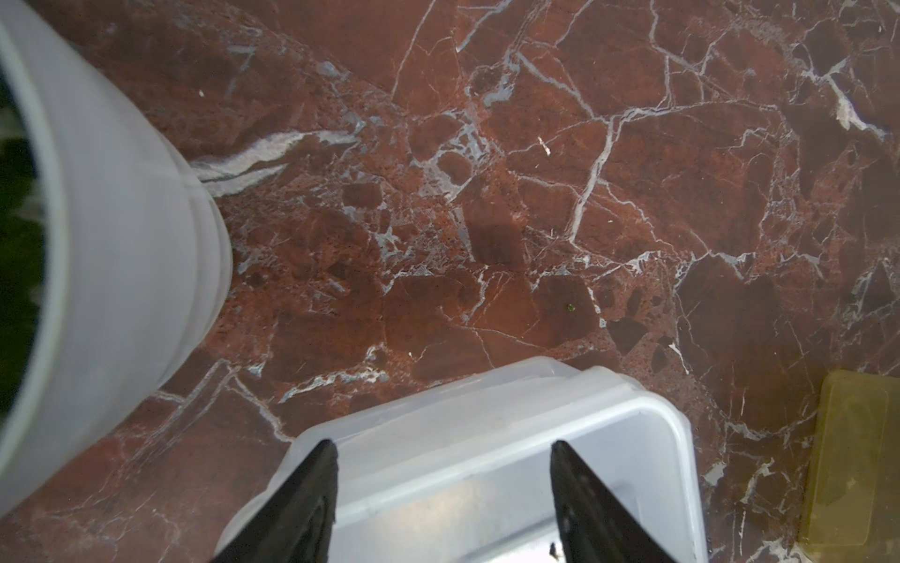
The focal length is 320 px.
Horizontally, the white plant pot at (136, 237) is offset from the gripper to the left.
